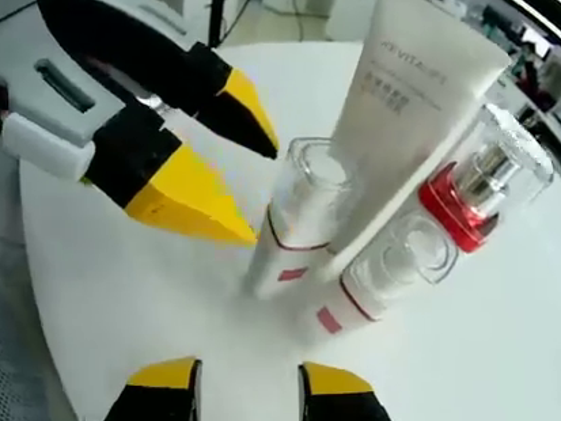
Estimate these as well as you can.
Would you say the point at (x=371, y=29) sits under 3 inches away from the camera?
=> Nope
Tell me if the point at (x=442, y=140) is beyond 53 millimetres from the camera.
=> Yep
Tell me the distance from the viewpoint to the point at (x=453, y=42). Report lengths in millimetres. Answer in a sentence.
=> The distance between the lens and the point at (x=453, y=42) is 82 millimetres.
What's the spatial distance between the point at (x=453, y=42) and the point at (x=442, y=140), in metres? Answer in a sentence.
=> The straight-line distance between the point at (x=453, y=42) and the point at (x=442, y=140) is 0.04 metres.
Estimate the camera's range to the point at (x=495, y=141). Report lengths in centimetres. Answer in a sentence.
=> The point at (x=495, y=141) appears at a camera distance of 9 centimetres.
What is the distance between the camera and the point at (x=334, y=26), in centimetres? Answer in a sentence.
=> Seen from the camera, the point at (x=334, y=26) lies at a depth of 235 centimetres.
